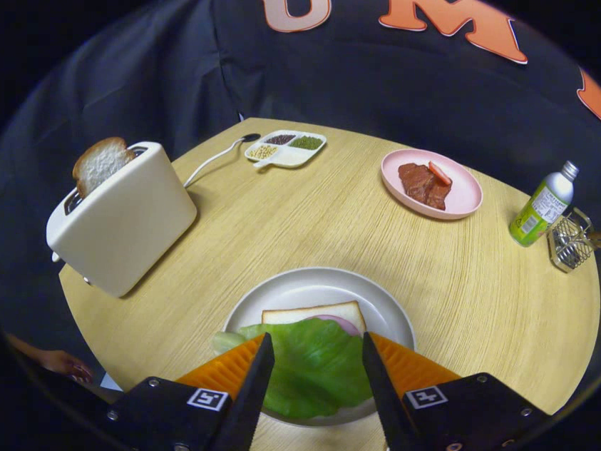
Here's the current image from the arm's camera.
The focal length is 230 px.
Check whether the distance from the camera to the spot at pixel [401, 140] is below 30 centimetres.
no

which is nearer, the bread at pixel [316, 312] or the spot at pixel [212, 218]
the bread at pixel [316, 312]

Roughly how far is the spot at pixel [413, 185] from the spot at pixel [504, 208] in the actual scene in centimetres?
~21.8 centimetres

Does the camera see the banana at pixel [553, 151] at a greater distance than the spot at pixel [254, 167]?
not found

